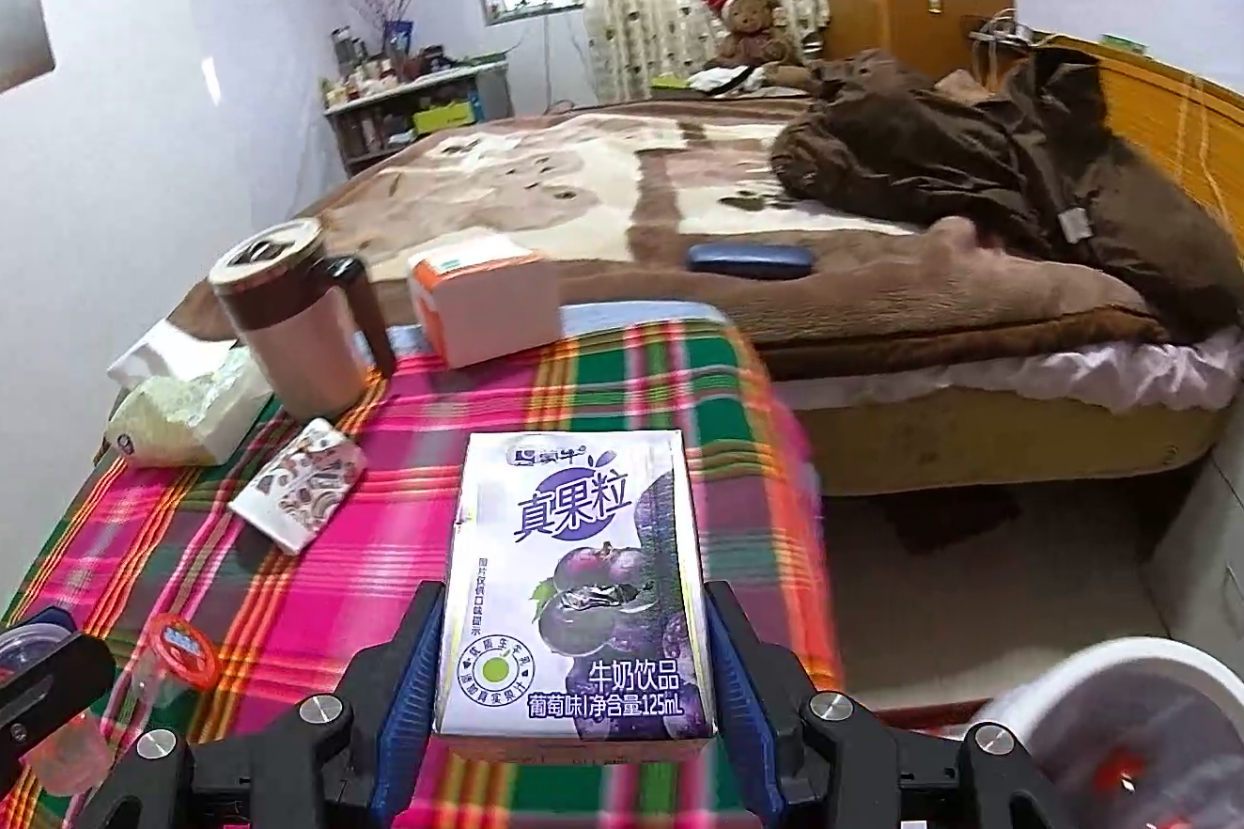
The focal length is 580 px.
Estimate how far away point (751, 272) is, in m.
0.593
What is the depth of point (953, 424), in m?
0.520
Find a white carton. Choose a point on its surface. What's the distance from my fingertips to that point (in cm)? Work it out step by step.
Where the fingertips would meet: at (570, 617), depth: about 12.9 cm
White carton: at (572, 643), depth: about 9.9 cm
Ahead = object depth - fingertip depth = 9.9 - 12.9 = -3.0 cm
Right of the fingertips: about 0.0 cm
Down from the fingertips: about -0.3 cm
Total distance = sqrt(ahead^2 + right^2 + down^2) = sqrt((-3.0)^2 + 0.0^2 + (-0.3)^2) = 3.0 cm
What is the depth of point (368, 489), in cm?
33.1
